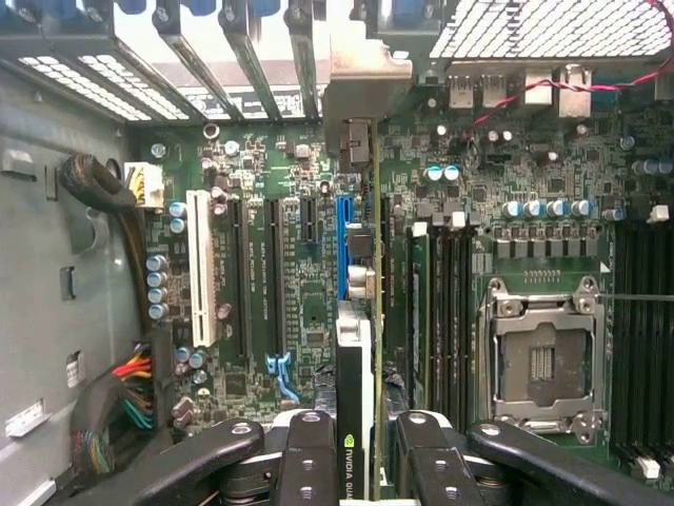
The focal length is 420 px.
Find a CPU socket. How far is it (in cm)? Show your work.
Position in the image: (549, 337)
Edge pixels: (545, 296), (549, 433)
Apparent span = √((549 − 545)² + (433 − 296)²) = 137 px
True span ≈ 8.3 cm
Depth = focal length × true span / apparent span = 420 × 8.3 / 137 = 25.4 cm
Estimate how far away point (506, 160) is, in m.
0.228
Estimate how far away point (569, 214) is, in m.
0.241
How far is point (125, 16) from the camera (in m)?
0.125
